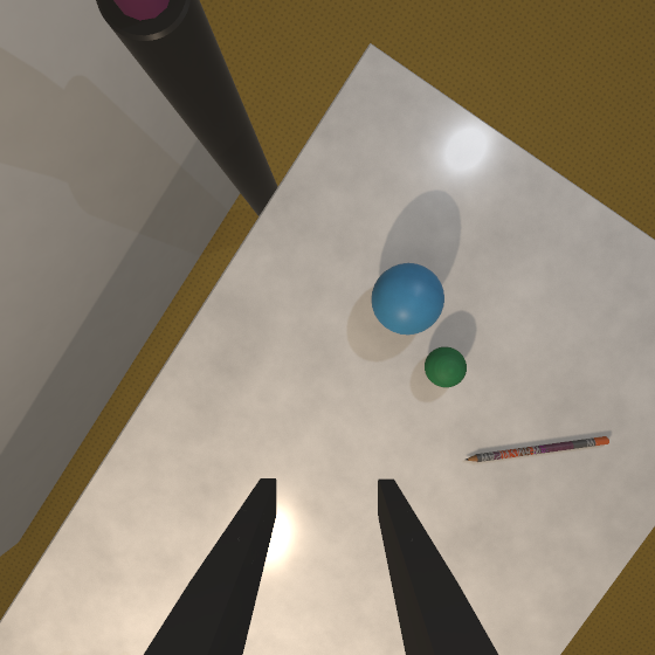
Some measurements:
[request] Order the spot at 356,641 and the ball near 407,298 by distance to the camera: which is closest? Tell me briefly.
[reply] The ball near 407,298 sits closer.
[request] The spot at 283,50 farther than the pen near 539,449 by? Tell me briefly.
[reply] It's 895 mm farther away.
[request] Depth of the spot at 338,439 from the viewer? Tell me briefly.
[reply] The depth is 408 mm.
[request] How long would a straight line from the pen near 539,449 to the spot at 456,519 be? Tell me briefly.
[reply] It's about 113 mm.
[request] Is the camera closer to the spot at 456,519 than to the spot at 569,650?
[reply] yes
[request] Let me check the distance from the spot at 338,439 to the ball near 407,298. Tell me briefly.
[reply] Around 169 mm, point to point.
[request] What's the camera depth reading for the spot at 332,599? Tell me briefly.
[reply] Somewhere near 419 mm.
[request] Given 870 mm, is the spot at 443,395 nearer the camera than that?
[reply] yes
